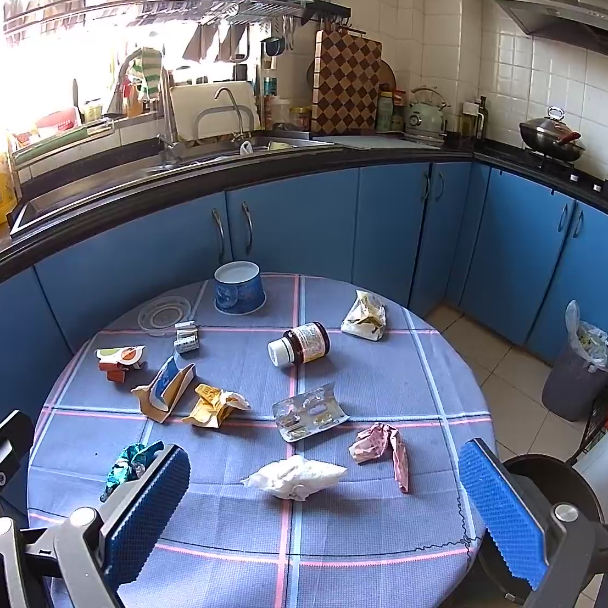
If the crumpled teal foil wrapper at [130, 464] were shoved to the right across the picture, would it head toward the middle or the edge?
Answer:
the middle
The orange carton at [122, 363] sits toward which compass direction, east or west, if this photo was taken with the camera level and looking south?
Answer:
east
Which side of the blister pack is the midpoint between the yellow wrapper at [213, 407] and the blister pack, left or right?
Answer:
left
